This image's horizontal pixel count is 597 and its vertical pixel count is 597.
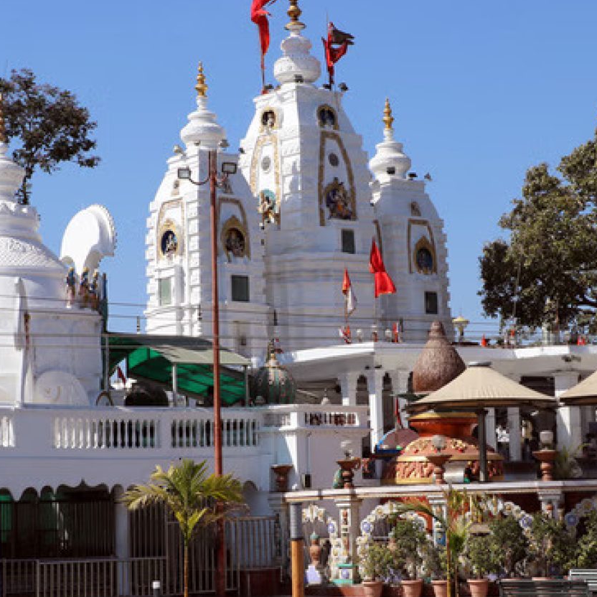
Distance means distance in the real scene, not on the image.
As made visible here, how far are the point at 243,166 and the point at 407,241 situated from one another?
299 inches

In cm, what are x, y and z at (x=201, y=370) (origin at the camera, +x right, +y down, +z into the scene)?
(-253, 189, 3888)

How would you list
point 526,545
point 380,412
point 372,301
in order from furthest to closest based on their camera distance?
point 372,301
point 380,412
point 526,545

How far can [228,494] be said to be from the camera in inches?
986

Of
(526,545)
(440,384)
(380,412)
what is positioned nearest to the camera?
(526,545)

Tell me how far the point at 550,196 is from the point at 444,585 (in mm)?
37160

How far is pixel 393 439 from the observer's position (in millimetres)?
38194

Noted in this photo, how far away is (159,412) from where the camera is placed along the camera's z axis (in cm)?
3139

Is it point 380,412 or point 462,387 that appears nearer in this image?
point 462,387

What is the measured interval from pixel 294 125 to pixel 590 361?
15.6m

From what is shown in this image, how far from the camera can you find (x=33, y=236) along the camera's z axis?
36733 millimetres

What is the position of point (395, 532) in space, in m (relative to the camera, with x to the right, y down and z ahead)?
(1.82, 4.39, 27.81)

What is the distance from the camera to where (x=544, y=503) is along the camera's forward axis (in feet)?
91.3

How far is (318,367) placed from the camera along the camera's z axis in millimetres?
52485

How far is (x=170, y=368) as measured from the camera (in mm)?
38778

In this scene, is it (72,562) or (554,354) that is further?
(554,354)

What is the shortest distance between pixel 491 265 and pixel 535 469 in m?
24.8

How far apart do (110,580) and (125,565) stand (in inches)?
17.8

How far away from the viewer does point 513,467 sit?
41.1 m

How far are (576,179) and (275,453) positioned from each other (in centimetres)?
3319

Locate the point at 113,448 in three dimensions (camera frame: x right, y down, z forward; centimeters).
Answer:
(-381, 309, 3043)

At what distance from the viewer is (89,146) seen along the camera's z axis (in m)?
58.8

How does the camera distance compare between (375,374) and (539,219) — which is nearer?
(375,374)
